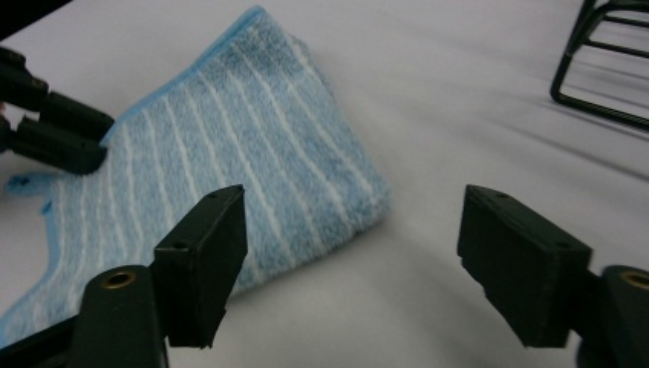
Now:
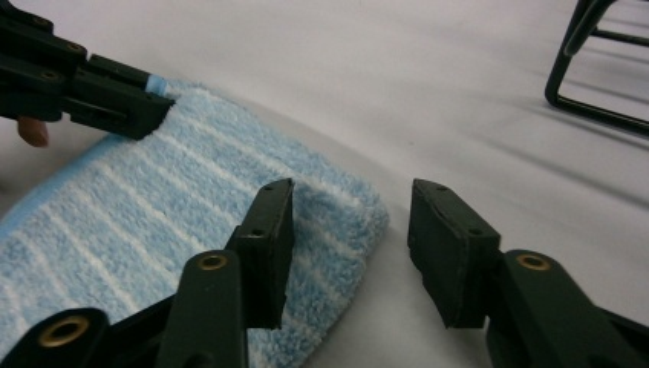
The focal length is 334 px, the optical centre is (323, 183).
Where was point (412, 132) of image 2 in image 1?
[443, 118]
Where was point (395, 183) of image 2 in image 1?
[430, 155]
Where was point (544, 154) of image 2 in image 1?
[549, 136]
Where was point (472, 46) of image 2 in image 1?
[491, 57]
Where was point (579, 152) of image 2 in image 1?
[577, 136]
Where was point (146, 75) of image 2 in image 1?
moved
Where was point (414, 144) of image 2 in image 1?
[444, 127]
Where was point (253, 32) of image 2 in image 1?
[304, 39]
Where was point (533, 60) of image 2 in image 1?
[541, 69]
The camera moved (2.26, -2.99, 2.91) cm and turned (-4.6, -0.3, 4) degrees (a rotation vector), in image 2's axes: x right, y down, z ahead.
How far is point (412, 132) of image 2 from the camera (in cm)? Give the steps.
Match in image 1: (443, 118)
Lens distortion: small
Corrected for the turn = (443, 118) rotated by (4.6, 0.3, -4) degrees = (442, 81)
Disparity in y = 81 - 132 = -51 px
Pixels from centre = 81 - 183 = -102 px
Depth = (focal length * move down - pixels from centre * move ahead) / disparity = (334 * (-2.99) - (-102) * 2.91) / (-51) = (-998.66 - (-296.82)) / (-51) = -701.84 / (-51) = 13.8 cm
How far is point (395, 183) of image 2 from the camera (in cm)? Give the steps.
Match in image 1: (430, 155)
Lens distortion: small
Corrected for the turn = (430, 155) rotated by (4.6, 0.3, -4) degrees = (430, 120)
Disparity in y = 120 - 183 = -63 px
Pixels from centre = 120 - 183 = -63 px
Depth = (focal length * move down - pixels from centre * move ahead) / disparity = (334 * (-2.99) - (-63) * 2.91) / (-63) = (-998.66 - (-183.33)) / (-63) = -815.33 / (-63) = 12.9 cm
